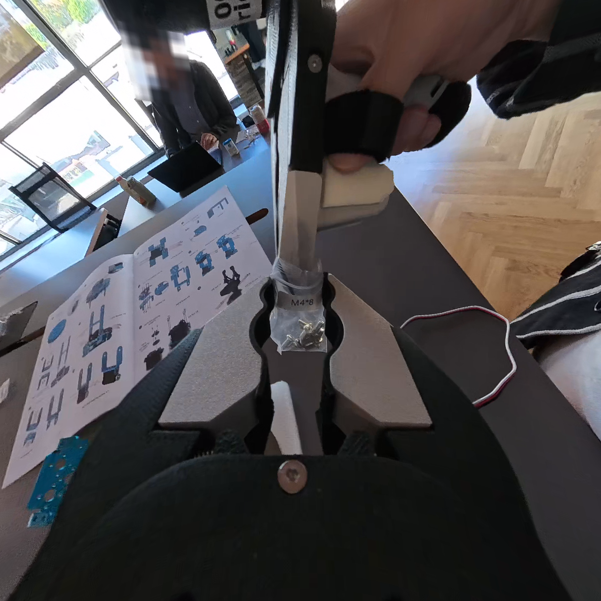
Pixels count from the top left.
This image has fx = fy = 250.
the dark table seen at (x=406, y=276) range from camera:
22 centimeters
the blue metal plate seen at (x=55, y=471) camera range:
21 centimeters
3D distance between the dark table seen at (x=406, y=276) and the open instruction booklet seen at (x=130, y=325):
36 centimeters
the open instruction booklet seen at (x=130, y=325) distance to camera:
35 centimeters
